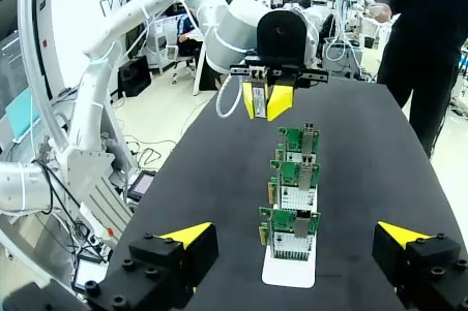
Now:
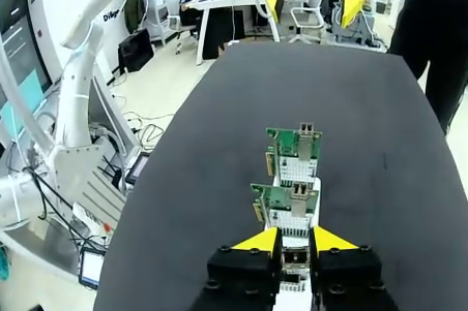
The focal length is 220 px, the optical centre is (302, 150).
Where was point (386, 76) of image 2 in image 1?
[372, 101]
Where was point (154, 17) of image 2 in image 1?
[154, 44]
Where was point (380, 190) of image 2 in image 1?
[369, 187]
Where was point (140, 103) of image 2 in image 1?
[137, 128]
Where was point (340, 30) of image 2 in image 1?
[330, 65]
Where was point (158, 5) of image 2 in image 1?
[158, 33]
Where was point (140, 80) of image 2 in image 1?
[137, 105]
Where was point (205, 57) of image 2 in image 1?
[202, 88]
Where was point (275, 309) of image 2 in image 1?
[285, 284]
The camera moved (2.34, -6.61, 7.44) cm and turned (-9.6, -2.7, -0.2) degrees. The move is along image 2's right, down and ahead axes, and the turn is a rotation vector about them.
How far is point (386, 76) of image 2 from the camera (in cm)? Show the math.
In image 1: (372, 101)
Lens distortion: too large to triangulate
Depth by eye ≈ 60.9 cm
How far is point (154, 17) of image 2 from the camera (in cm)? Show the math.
In image 1: (154, 44)
Lens distortion: too large to triangulate
Depth by eye ≈ 243.6 cm
